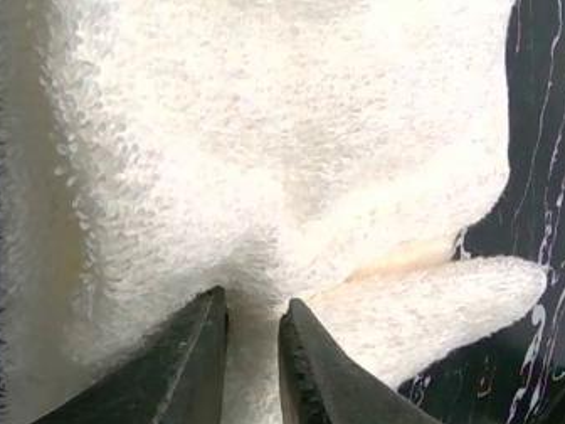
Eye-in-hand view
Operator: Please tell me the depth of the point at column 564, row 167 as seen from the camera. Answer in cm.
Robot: Approximately 33.8 centimeters.
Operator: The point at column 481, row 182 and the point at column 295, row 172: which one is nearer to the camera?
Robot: The point at column 295, row 172.
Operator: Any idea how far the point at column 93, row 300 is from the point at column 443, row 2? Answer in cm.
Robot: Around 11.4 centimeters.
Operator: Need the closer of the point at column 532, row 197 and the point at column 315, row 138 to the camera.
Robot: That would be the point at column 315, row 138.
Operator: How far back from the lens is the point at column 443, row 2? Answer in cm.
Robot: Roughly 18.0 centimeters from the viewpoint.
